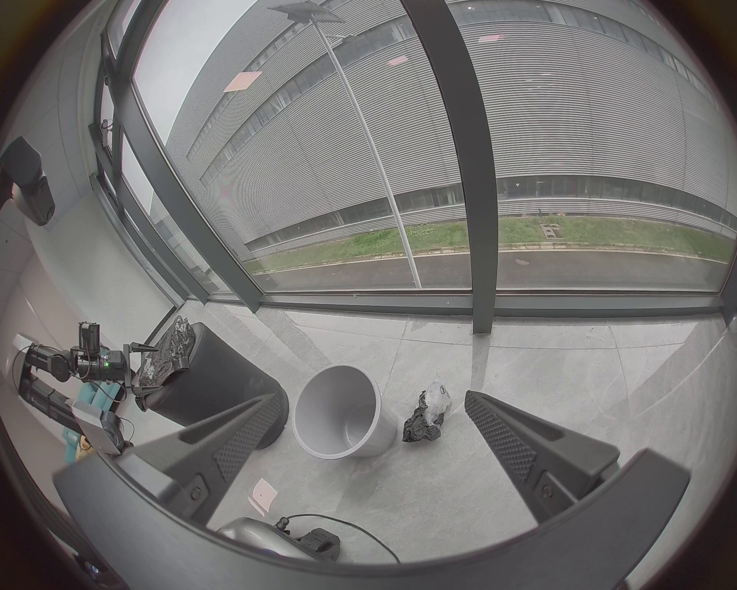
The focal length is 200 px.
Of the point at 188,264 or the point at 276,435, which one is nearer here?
the point at 276,435

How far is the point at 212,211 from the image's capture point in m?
0.898

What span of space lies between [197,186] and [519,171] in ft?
4.561

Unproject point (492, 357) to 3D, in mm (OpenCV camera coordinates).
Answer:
(393, 192, 555)

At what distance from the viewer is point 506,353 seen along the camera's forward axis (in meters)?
0.539

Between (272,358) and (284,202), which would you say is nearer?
(284,202)

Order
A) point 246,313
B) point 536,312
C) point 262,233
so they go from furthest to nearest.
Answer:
point 246,313
point 262,233
point 536,312

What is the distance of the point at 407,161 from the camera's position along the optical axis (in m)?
0.456

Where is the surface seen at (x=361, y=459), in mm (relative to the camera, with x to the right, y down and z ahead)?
(-19, 483, 489)

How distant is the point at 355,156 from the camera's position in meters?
0.496

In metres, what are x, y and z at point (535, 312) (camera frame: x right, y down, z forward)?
(0.560, 0.055, 0.544)

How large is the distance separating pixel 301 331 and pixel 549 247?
3.551 ft

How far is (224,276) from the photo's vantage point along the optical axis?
1143 mm

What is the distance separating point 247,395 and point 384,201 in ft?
2.385

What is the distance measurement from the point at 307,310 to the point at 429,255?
2.446 ft

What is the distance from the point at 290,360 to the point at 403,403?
0.568m

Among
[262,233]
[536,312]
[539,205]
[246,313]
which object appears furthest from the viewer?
[246,313]

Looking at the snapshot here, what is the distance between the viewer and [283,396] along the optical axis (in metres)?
0.697

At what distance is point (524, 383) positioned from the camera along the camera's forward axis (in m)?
0.457

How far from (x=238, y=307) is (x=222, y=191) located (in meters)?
1.083

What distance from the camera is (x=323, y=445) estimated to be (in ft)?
1.345

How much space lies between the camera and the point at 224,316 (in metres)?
1.559

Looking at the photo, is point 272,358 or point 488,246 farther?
point 272,358
